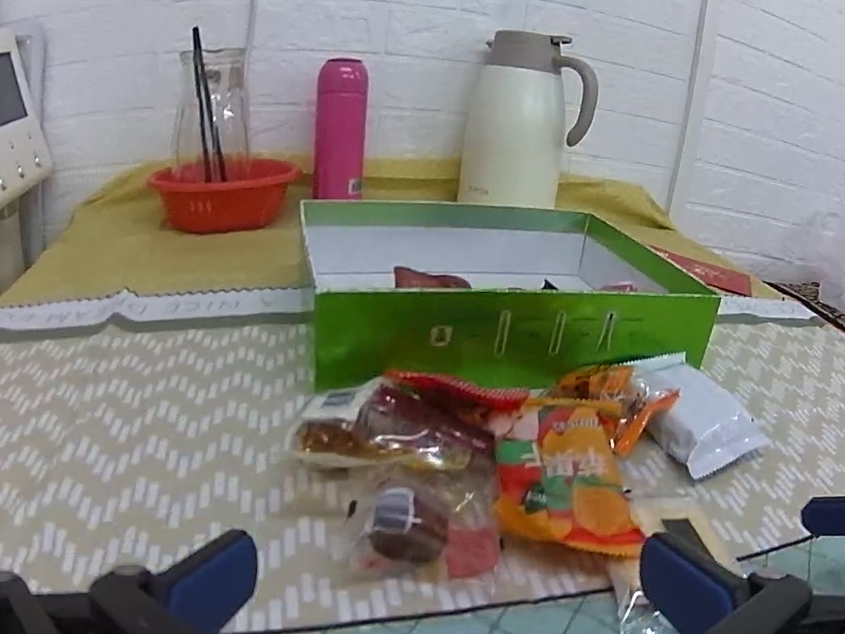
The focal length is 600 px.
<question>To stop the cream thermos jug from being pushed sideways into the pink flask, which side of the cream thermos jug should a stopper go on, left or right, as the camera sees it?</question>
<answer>Left</answer>
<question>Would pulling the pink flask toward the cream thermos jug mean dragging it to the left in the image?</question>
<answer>No</answer>
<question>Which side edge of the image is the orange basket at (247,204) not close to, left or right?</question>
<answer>Right</answer>
